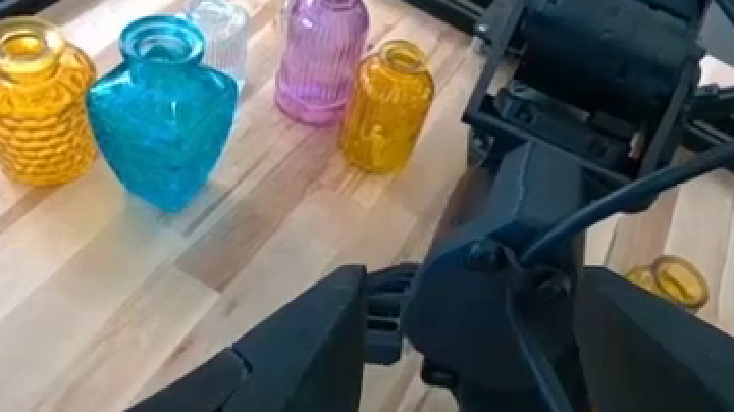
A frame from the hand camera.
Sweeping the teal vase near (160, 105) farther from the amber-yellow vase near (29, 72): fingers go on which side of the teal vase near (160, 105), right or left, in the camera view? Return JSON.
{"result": "left"}

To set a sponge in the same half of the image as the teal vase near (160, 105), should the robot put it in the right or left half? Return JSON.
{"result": "left"}

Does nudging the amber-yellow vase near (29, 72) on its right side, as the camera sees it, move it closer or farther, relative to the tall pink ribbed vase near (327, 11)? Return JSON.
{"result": "farther"}

